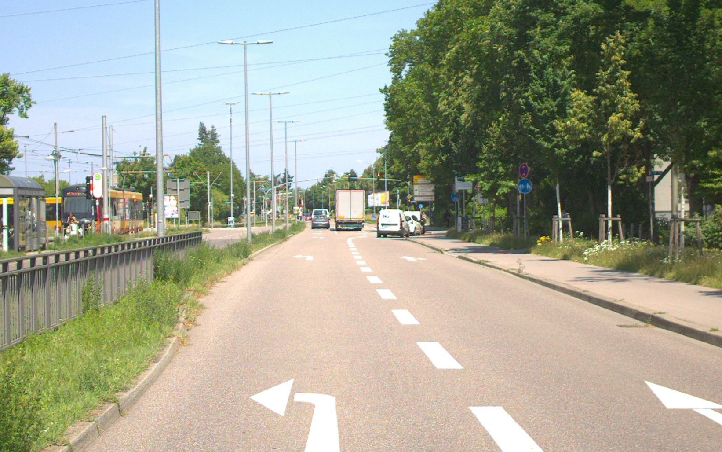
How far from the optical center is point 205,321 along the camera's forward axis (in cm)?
2010

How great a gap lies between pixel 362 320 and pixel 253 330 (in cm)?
234

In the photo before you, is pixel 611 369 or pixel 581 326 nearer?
pixel 611 369

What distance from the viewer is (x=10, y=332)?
14251 millimetres

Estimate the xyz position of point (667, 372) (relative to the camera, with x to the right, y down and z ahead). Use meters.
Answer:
(2.99, 1.43, 14.78)

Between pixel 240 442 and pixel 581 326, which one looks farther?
pixel 581 326

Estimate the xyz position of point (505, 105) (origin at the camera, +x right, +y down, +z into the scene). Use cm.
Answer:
(741, -617, 7767)

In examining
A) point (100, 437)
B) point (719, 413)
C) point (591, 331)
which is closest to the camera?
point (100, 437)

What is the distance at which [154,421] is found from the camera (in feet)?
36.3

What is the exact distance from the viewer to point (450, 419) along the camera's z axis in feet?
36.7

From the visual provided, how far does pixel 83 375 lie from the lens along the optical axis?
1281cm

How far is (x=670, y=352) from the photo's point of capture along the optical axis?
17.0 metres

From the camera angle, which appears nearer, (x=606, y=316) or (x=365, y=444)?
(x=365, y=444)

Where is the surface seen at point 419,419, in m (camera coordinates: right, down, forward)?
(0.43, 1.43, 11.24)

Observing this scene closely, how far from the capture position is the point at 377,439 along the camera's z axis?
33.8 feet

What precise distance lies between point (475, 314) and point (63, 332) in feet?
27.2

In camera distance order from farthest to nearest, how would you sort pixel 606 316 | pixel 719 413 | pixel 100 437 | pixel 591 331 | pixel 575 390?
pixel 606 316 → pixel 591 331 → pixel 575 390 → pixel 719 413 → pixel 100 437

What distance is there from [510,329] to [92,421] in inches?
418

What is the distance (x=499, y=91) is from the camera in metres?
77.9

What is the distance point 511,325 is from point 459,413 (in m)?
9.51

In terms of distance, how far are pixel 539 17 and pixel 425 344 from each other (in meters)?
39.3

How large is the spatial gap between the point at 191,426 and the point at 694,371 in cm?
608

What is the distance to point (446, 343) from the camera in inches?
702
